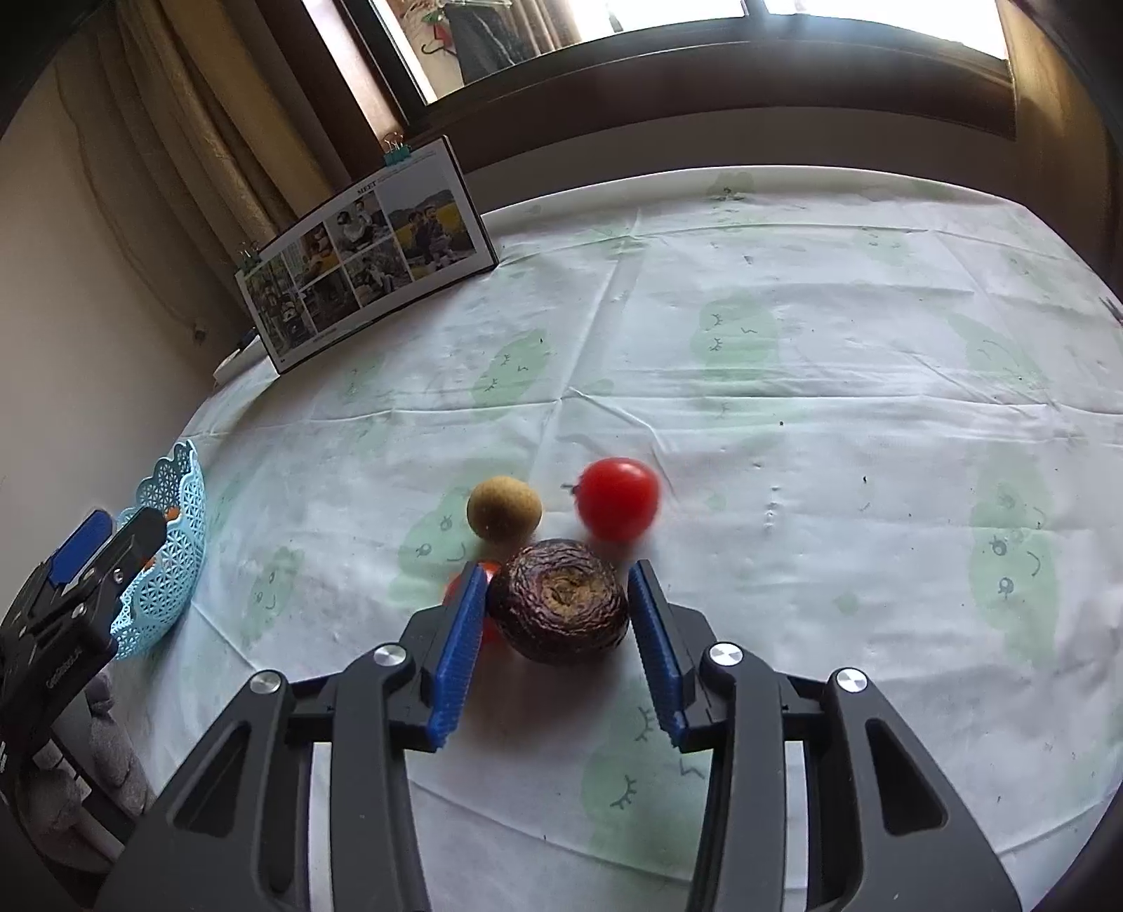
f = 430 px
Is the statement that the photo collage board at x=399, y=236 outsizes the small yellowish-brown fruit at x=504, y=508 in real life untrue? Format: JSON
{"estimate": "no"}
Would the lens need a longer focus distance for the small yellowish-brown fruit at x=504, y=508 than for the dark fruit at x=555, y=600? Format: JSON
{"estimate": "yes"}
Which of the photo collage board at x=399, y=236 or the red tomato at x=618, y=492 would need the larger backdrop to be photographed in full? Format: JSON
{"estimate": "the photo collage board"}
